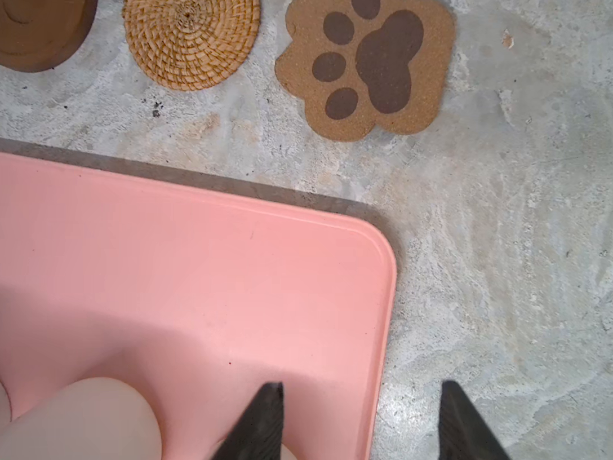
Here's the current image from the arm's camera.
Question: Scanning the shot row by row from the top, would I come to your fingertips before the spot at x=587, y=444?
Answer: Yes.

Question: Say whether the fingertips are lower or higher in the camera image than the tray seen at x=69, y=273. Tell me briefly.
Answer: The fingertips are lower in the camera image.

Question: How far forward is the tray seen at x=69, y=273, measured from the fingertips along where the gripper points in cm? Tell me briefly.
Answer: The tray seen at x=69, y=273: 17.4 centimetres.

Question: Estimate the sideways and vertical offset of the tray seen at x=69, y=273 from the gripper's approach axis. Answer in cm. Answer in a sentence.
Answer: The gripper should go 21.4 centimetres left and 9.8 centimetres down.

